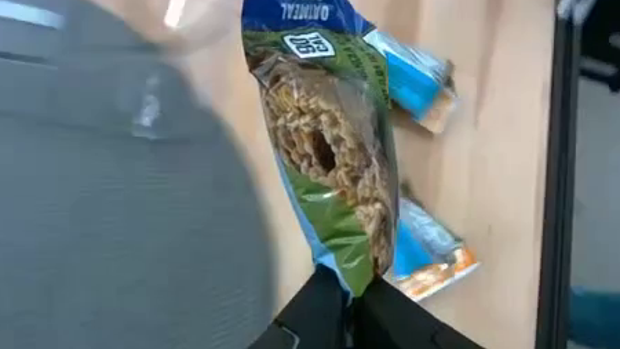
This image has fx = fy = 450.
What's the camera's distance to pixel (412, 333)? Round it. 3 inches.
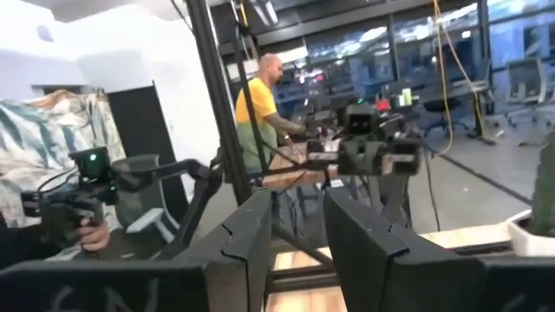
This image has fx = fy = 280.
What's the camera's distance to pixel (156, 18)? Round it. 146 inches.
